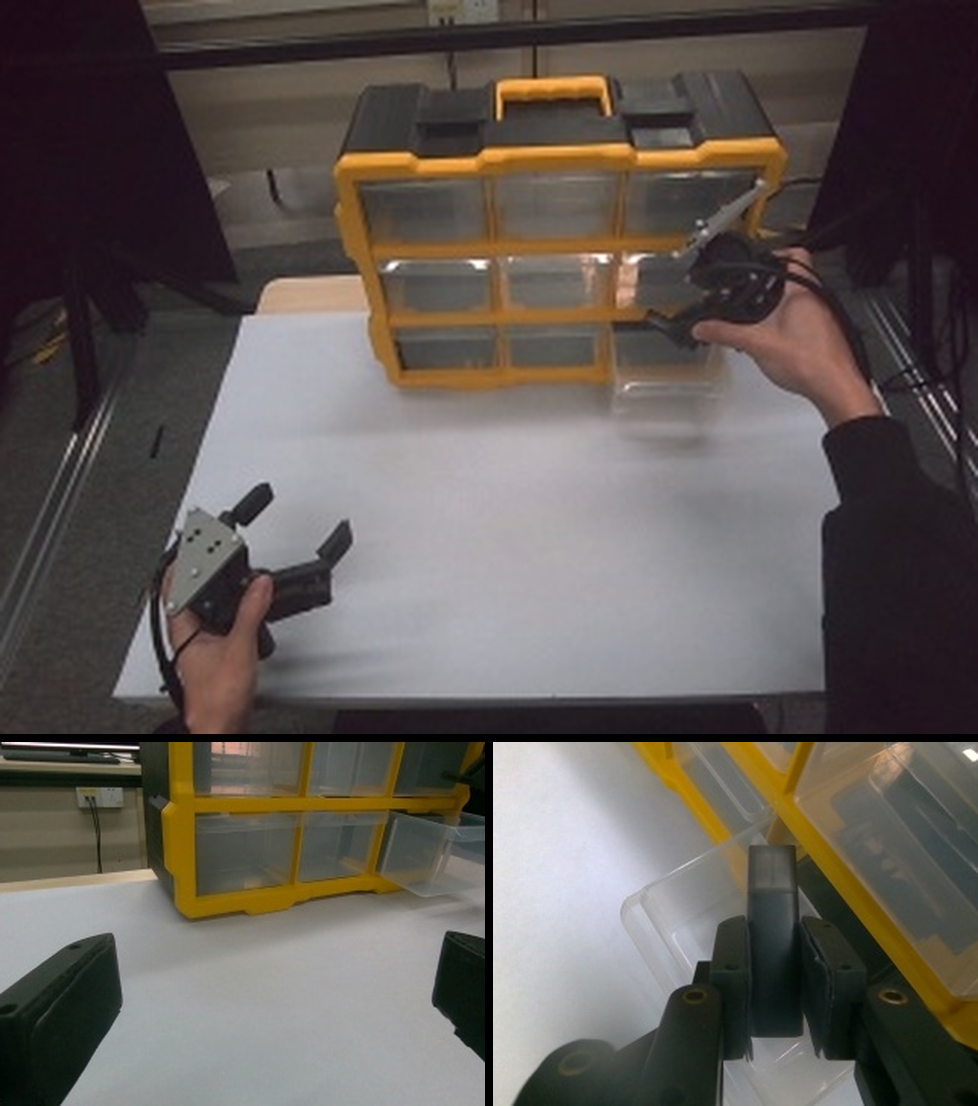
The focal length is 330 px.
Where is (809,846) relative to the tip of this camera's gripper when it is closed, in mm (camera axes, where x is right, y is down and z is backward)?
(22, -43, -40)

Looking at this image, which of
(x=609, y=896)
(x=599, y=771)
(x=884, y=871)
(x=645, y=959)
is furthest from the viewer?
(x=599, y=771)

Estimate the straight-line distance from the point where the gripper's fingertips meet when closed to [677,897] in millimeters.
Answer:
65

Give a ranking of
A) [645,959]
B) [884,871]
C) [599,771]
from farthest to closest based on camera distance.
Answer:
[599,771]
[645,959]
[884,871]

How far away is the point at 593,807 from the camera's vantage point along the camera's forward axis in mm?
272

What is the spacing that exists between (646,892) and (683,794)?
5.49 inches

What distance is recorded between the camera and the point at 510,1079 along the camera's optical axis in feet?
0.714

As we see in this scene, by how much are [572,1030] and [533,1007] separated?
3.2 cm

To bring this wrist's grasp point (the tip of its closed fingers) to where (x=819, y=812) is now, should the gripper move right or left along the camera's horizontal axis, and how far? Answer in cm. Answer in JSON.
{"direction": "right", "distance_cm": 2.5}

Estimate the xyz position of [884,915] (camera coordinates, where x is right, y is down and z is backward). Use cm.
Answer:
(6.3, -0.4, -13.8)

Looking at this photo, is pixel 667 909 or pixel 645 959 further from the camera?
pixel 645 959

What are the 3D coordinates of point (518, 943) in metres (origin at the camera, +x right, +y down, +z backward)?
(-0.156, 0.014, -0.240)

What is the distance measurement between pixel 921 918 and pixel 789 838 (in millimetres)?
76

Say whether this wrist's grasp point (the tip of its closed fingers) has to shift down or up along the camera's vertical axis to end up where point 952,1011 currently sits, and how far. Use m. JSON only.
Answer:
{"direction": "down", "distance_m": 0.029}

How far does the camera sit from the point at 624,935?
246 mm

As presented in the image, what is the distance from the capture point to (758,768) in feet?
0.504

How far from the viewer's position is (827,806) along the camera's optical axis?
13.9cm

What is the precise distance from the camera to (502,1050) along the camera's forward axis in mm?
222

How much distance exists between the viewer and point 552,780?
0.904 ft

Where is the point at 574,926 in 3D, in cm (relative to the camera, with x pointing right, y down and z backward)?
(-11.9, 0.2, -24.6)

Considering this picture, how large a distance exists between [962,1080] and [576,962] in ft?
0.795

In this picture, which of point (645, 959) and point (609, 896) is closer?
point (645, 959)

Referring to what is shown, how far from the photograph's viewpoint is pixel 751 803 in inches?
6.72

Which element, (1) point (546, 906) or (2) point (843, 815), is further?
(1) point (546, 906)

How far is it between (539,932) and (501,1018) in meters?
0.063

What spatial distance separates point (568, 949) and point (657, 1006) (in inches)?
3.06

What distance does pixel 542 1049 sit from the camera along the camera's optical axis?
22.4 centimetres
